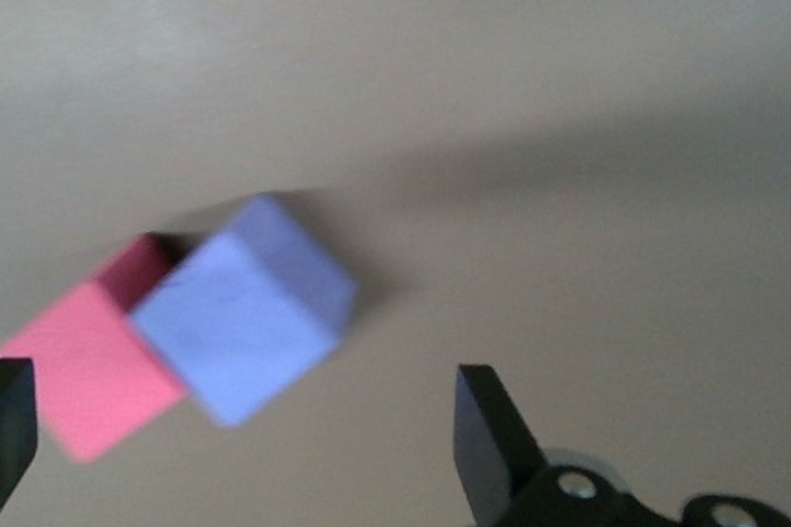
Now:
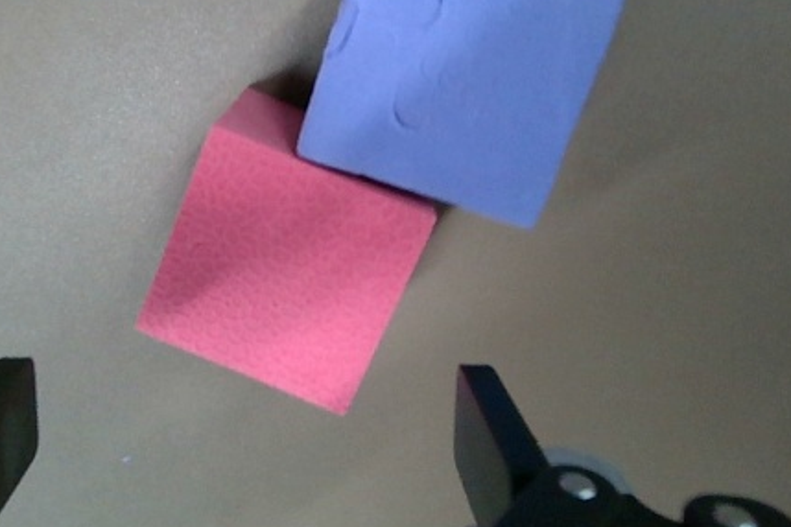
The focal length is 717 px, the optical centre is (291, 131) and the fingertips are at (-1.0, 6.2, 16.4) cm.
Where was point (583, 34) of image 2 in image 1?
[304, 352]
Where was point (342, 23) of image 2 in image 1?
[185, 273]
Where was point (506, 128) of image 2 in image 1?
[243, 373]
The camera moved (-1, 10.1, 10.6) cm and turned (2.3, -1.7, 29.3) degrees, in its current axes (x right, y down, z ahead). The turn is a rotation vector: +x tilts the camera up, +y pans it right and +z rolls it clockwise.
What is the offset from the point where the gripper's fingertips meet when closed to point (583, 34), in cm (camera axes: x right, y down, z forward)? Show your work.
Match in image 1: (304, 352)
Lens distortion: small
Corrected for the turn = (304, 352) rotated by (-2.3, 1.7, -29.3) degrees = (440, 343)
Parallax in y = 343 - 34 = 309 px
Pixels from centre = 343 - 131 = 212 px
Depth = (focal length · move down - pixels from centre · move ahead) / parallax = (717 · 10.1 - 212 · 10.6) / 309 = (7241.7 - 2247.2) / 309 = 4994.5 / 309 = 16.2 cm
Right of the camera = (x - centre x) · depth / focal length = (583 - 291) · 16.2 / 717 = 6.6 cm
Down from the camera = (y - centre y) · depth / focal length = (34 - 131) · 16.2 / 717 = -2.2 cm
Offset = (right, down, depth) - fingertips = (6.6, -2.2, 16.2) - (-1.0, 6.2, 16.4) = (7.6, -8.4, -0.2) cm
Would the fingertips close on that exact spot? no
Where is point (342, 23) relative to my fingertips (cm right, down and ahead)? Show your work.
Match in image 1: (185, 273)
Lens distortion: small
Corrected for the turn = (185, 273) rotated by (-2.3, 1.7, -29.3) degrees = (296, 330)
Parallax in y = 330 - 23 = 307 px
Pixels from centre = 330 - 131 = 199 px
Depth = (focal length · move down - pixels from centre · move ahead) / parallax = (717 · 10.1 - 199 · 10.6) / 307 = (7241.7 - 2109.4) / 307 = 5132.3 / 307 = 16.7 cm
Right of the camera = (x - centre x) · depth / focal length = (342 - 291) · 16.7 / 717 = 1.2 cm
Down from the camera = (y - centre y) · depth / focal length = (23 - 131) · 16.7 / 717 = -2.5 cm
Offset = (right, down, depth) - fingertips = (1.2, -2.5, 16.7) - (-1.0, 6.2, 16.4) = (2.2, -8.7, 0.3) cm
Would the fingertips close on that exact spot? no
